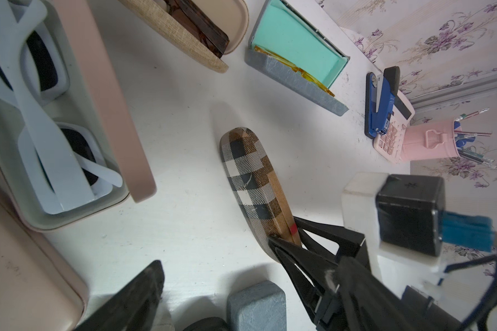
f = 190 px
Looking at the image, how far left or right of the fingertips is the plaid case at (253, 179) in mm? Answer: left: 2
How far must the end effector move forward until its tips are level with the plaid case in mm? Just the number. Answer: 100
